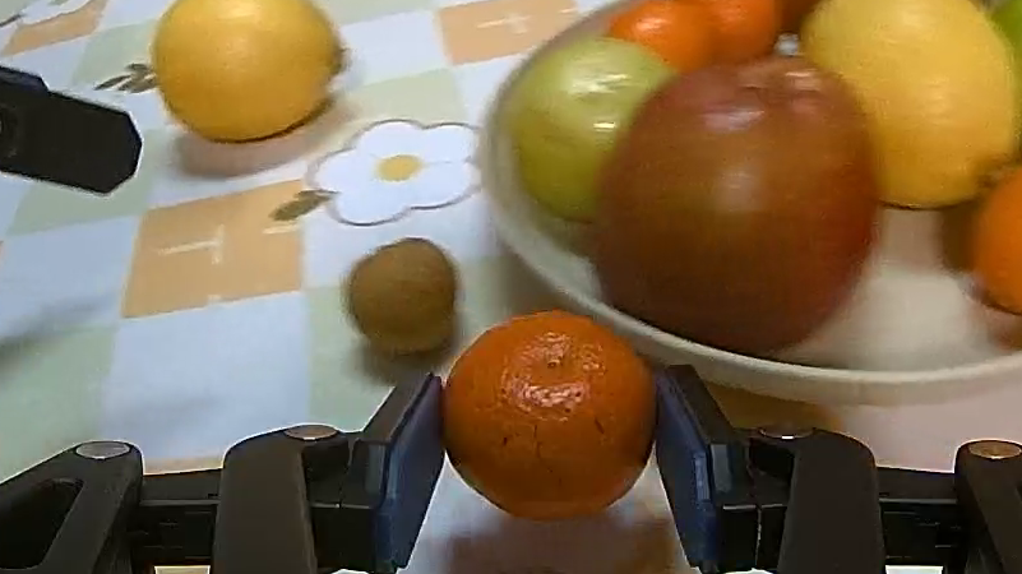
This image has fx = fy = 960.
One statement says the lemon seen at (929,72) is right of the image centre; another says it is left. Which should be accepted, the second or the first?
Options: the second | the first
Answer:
the first
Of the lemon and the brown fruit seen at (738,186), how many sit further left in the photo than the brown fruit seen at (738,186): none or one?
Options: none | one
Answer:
none
